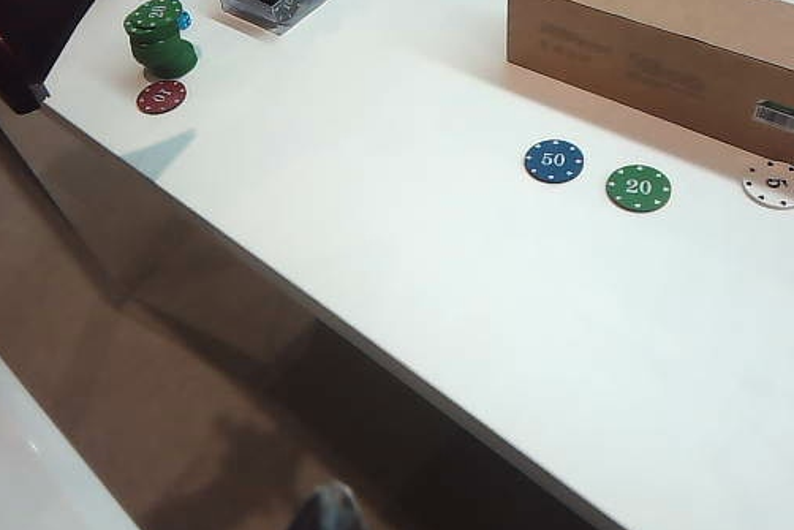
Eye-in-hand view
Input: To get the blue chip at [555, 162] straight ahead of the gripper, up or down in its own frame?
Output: down
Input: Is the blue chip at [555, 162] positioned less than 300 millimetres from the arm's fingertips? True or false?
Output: false
